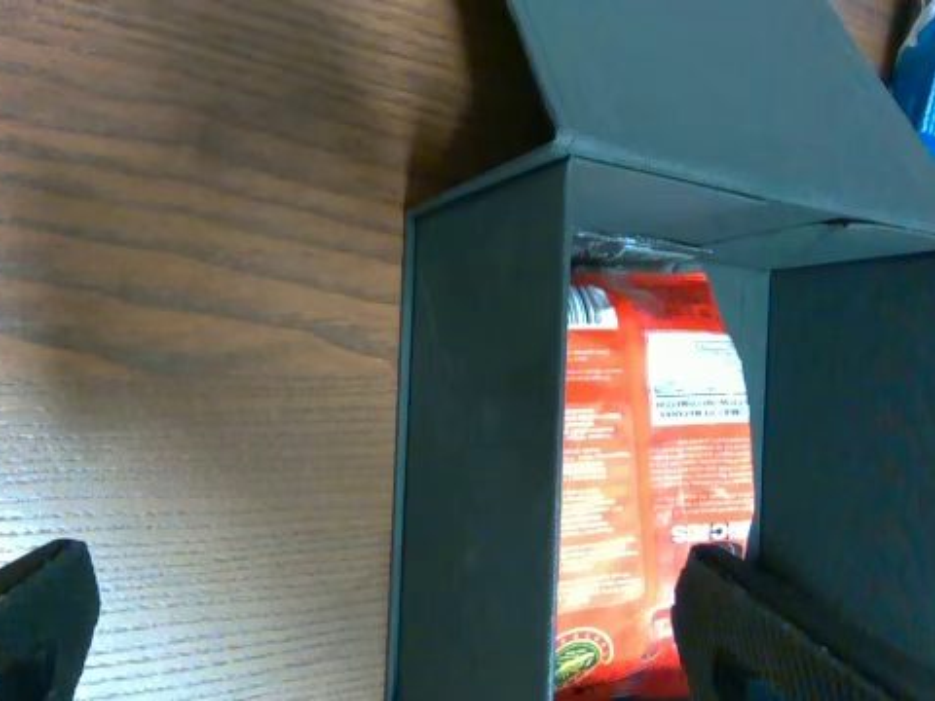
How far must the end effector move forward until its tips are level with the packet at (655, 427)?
Roughly 0.105 m.
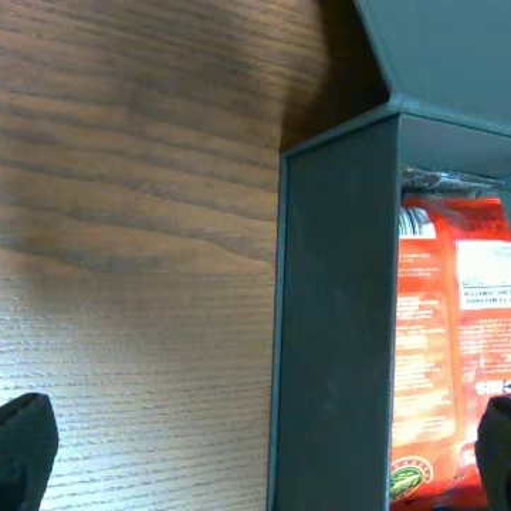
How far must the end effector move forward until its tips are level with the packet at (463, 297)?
Roughly 0.108 m.
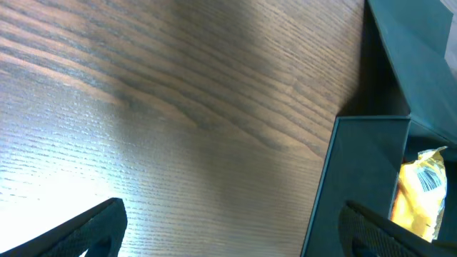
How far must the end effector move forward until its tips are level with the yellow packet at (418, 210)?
Roughly 0.093 m.
